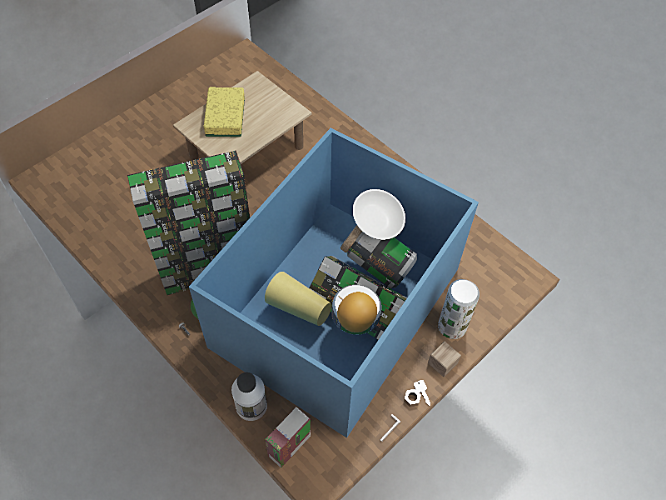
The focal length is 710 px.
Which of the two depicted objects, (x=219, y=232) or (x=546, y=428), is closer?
(x=219, y=232)

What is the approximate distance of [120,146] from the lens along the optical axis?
1.546m

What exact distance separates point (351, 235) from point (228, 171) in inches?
10.23

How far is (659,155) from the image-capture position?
2370 millimetres

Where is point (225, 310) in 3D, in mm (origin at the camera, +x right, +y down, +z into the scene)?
(-165, 92, 1088)

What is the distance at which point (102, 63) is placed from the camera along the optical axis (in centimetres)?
256.2

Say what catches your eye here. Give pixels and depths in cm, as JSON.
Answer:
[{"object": "box", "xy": [190, 213], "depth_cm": 116.8}, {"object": "cup", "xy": [296, 299], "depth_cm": 125.8}, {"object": "block", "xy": [444, 358], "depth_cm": 124.4}]

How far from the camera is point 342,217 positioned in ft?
4.752

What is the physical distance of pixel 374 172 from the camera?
4.269ft

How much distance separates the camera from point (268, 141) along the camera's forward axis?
1426 mm

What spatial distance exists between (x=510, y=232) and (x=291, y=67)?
99.2 cm

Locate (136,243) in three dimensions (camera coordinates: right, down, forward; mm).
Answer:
(-388, -12, 1409)

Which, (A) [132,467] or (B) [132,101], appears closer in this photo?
(B) [132,101]

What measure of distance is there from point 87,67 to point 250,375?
71.17 inches

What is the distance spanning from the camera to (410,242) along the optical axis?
1.397 metres

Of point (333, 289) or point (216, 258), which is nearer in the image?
point (216, 258)

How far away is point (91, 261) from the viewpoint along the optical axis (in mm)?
1386

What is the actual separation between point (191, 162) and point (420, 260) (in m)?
0.500
